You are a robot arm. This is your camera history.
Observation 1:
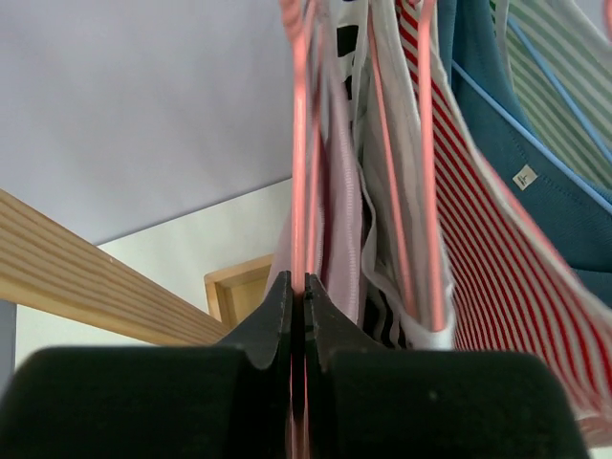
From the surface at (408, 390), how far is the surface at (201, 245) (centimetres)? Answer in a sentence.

The surface at (201, 245) lies at a distance from the surface at (408, 390) of about 63.0 centimetres.

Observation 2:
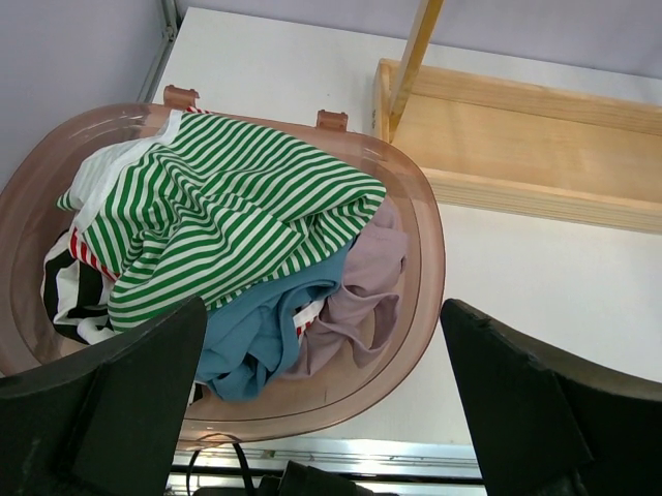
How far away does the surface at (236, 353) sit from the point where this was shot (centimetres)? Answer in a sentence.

The surface at (236, 353) appears at a camera distance of 34.0 centimetres.

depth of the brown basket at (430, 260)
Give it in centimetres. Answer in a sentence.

The camera sees the brown basket at (430, 260) at a depth of 41.9 centimetres.

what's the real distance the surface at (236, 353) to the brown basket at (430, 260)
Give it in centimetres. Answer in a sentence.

The vector from the surface at (236, 353) to the brown basket at (430, 260) has a length of 21.3 centimetres.

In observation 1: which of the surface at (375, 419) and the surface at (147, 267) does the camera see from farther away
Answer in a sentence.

Comparing the surface at (375, 419) with the surface at (147, 267), the object at greater depth is the surface at (147, 267).

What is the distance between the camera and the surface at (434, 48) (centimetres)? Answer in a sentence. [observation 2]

The depth of the surface at (434, 48) is 76.3 centimetres.

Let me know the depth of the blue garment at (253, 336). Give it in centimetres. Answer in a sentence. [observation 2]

The estimated depth of the blue garment at (253, 336) from the camera is 34.4 centimetres.

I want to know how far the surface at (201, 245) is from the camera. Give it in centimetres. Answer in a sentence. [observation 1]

The distance between the camera and the surface at (201, 245) comes out to 63.3 centimetres.

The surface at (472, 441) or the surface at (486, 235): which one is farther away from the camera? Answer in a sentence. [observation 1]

Between the surface at (472, 441) and the surface at (486, 235), the object deeper in the scene is the surface at (486, 235).

